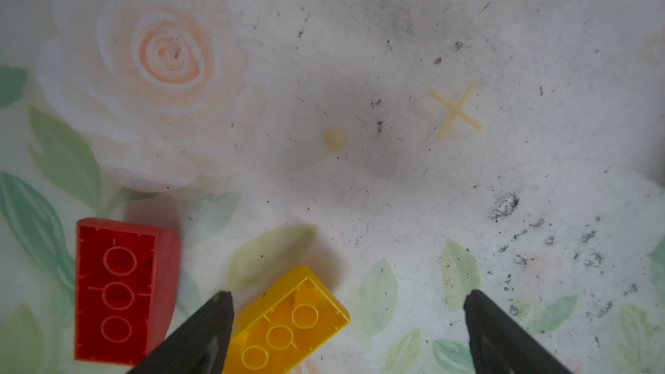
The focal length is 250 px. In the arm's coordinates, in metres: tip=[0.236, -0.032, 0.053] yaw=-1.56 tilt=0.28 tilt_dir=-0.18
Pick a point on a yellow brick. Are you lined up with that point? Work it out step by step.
Yellow brick: pixel (288, 332)
Spot straight below the gripper: (347, 247)
Error right in the picture: about -0.029 m
Error up in the picture: about -0.030 m
Picture right, in the arm's axes = (cos(yaw), sin(yaw)) = (cos(-1.56), sin(-1.56)) = (0.011, -1.000)
Picture up, in the arm's axes = (-sin(yaw), cos(yaw)) = (1.000, 0.011)
Move = error right * picture right + error up * picture up = -0.029 * (0.011, -1.000) + (-0.030) * (1.000, 0.011) = (-0.030, 0.029) m
Target = tip + move = (0.236, -0.032) + (-0.030, 0.029) = (0.206, -0.003) m
Length of the move = sqrt((-0.030)^2 + 0.029^2) = 0.042 m
Lined up (within 0.02 m)? 0.042 >= 0.02, so no
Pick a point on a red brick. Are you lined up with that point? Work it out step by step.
Red brick: pixel (124, 290)
Spot straight below the gripper: (347, 247)
Error right in the picture: about -0.101 m
Error up in the picture: about -0.006 m
Picture right, in the arm's axes = (cos(yaw), sin(yaw)) = (cos(-1.56), sin(-1.56)) = (0.011, -1.000)
Picture up, in the arm's axes = (-sin(yaw), cos(yaw)) = (1.000, 0.011)
Move = error right * picture right + error up * picture up = -0.101 * (0.011, -1.000) + (-0.006) * (1.000, 0.011) = (-0.007, 0.101) m
Target = tip + move = (0.236, -0.032) + (-0.007, 0.101) = (0.229, 0.069) m
Length of the move = sqrt((-0.007)^2 + 0.101^2) = 0.101 m
Lined up (within 0.02 m)? 0.101 >= 0.02, so no
